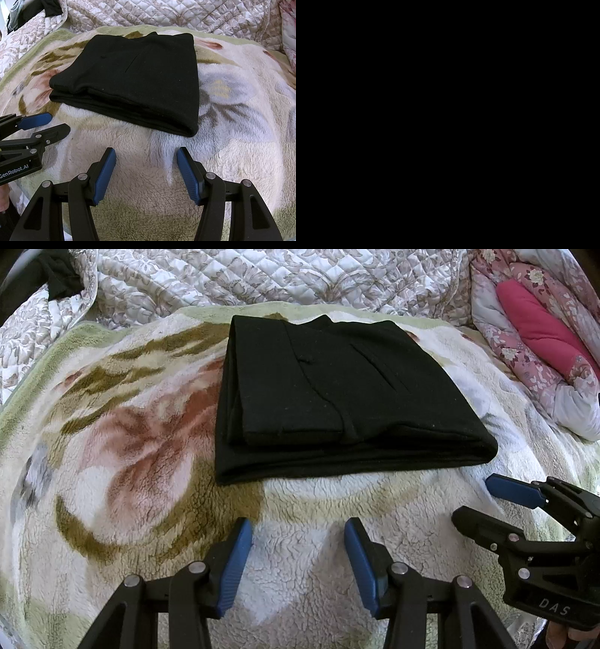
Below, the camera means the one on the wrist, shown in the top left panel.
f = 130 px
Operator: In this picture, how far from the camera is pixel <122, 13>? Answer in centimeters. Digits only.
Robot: 29
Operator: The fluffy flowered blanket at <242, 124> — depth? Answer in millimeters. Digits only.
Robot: 107
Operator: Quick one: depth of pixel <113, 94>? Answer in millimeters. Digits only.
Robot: 115
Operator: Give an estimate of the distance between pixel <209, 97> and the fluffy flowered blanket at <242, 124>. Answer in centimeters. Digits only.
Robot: 5
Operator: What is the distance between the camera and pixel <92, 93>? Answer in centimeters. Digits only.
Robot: 13
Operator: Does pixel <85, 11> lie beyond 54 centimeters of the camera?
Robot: no
